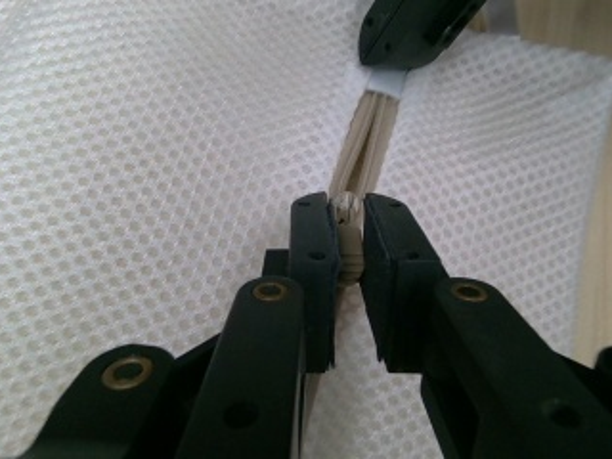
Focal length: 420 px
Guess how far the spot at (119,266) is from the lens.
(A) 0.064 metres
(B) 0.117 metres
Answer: (B) 0.117 metres
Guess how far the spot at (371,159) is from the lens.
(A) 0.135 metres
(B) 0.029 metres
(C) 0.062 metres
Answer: (A) 0.135 metres
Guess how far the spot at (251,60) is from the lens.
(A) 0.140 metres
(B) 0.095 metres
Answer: (A) 0.140 metres
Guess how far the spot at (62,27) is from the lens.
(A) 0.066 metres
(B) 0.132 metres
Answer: (B) 0.132 metres
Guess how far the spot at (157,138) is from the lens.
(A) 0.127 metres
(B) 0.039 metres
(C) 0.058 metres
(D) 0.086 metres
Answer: (A) 0.127 metres
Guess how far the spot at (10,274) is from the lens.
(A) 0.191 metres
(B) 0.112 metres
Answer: (B) 0.112 metres
